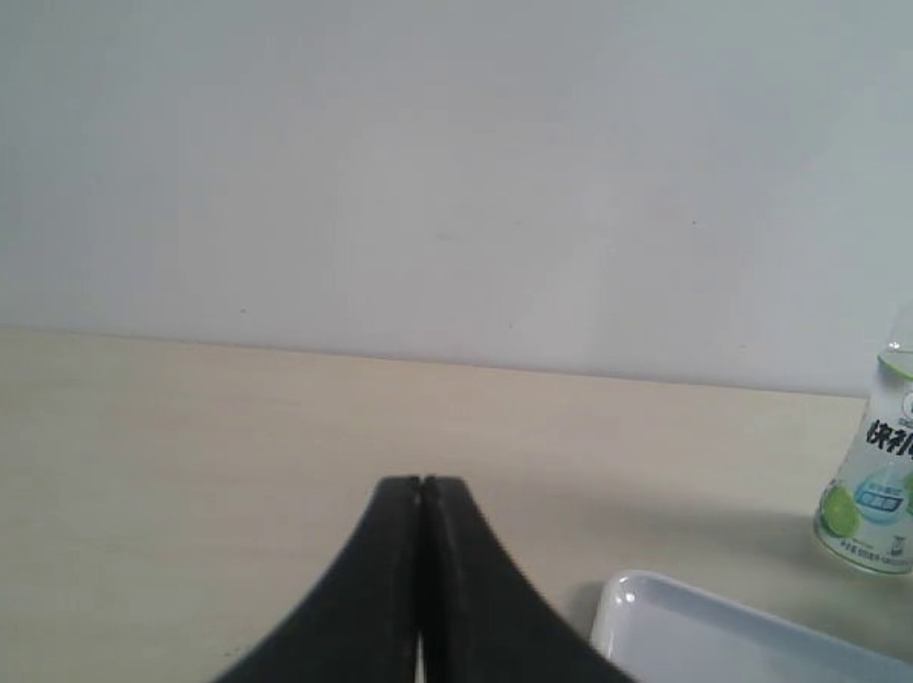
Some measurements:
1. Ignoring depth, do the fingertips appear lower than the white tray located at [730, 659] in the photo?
no
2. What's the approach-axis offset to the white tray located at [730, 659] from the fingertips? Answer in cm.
~21.9 cm
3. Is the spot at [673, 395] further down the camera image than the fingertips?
no
